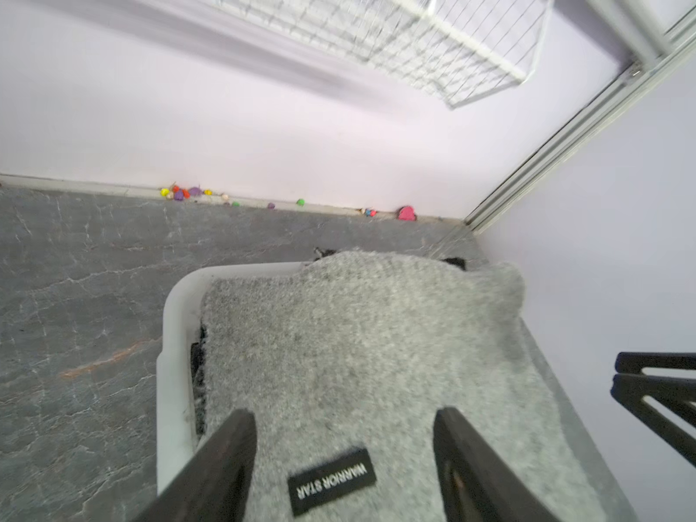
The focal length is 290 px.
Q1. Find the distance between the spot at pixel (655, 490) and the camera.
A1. About 46.5 cm.

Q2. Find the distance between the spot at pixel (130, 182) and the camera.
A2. About 36.9 cm.

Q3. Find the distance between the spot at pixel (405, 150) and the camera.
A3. About 49.3 cm.

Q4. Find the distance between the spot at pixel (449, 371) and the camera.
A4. About 25.1 cm.

